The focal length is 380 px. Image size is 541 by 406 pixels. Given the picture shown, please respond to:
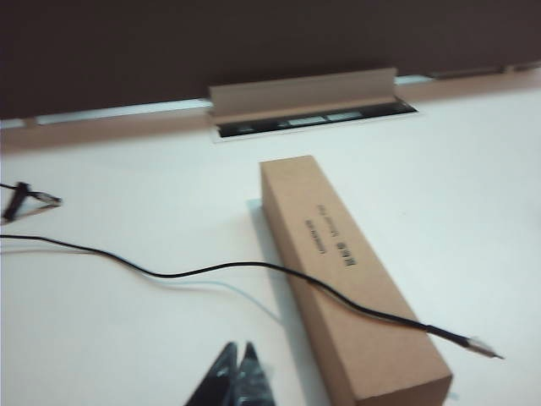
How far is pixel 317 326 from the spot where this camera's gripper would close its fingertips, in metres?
0.209

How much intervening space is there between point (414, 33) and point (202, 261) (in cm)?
64.0

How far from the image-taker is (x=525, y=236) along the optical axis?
44.0 centimetres

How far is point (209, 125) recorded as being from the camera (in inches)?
27.18

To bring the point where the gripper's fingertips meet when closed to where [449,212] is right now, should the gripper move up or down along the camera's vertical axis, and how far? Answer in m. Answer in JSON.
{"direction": "up", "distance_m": 0.027}

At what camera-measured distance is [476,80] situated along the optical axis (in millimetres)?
857

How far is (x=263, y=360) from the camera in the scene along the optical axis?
0.319 m

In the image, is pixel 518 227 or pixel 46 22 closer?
pixel 518 227

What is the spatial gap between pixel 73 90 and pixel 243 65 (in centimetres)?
30.1

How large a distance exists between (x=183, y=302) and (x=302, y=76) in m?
0.540

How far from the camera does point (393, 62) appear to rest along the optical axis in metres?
0.793

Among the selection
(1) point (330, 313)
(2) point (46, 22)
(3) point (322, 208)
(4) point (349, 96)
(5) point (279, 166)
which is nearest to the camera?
(1) point (330, 313)

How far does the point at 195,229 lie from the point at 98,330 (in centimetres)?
15.2

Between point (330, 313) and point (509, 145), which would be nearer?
point (330, 313)

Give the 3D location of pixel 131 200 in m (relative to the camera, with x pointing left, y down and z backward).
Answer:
(0.192, -0.004, -0.506)

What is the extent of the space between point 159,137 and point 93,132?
0.400 feet

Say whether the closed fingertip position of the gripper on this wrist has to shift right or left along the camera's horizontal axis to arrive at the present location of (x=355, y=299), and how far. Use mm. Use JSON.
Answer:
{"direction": "right", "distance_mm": 67}

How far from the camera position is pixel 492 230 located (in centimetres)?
44.9

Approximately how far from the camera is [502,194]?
506 mm

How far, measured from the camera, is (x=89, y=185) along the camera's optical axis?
53.6cm

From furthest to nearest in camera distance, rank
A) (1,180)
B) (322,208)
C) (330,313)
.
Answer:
(1,180) > (322,208) > (330,313)

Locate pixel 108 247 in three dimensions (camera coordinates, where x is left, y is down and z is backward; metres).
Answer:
(0.190, 0.049, -0.433)

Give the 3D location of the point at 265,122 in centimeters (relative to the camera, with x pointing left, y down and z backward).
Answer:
(2.3, -14.9, -69.9)

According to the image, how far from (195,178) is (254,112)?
0.801 ft

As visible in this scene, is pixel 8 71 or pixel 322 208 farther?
pixel 8 71

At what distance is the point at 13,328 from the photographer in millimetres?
347

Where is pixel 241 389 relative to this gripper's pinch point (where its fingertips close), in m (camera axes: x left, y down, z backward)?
(-0.002, 0.002, 0.013)
